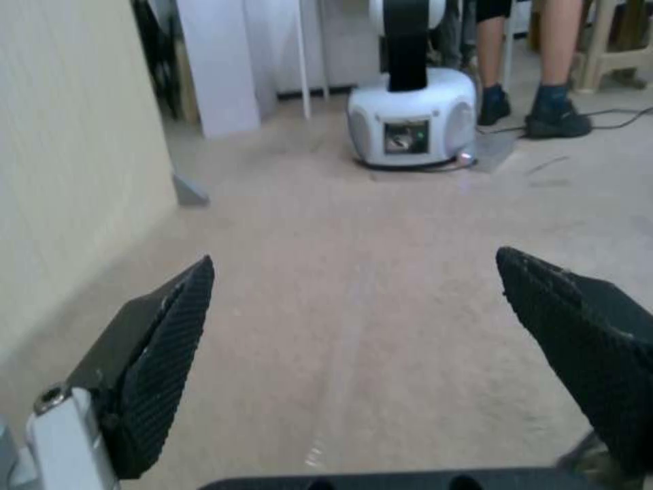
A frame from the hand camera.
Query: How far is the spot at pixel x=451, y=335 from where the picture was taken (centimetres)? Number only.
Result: 65.4
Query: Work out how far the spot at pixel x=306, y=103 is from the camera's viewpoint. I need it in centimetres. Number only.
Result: 186.8
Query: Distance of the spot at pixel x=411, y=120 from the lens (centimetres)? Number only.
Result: 110.8
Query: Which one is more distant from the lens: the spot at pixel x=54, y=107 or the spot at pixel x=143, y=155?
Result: spot at pixel x=143, y=155
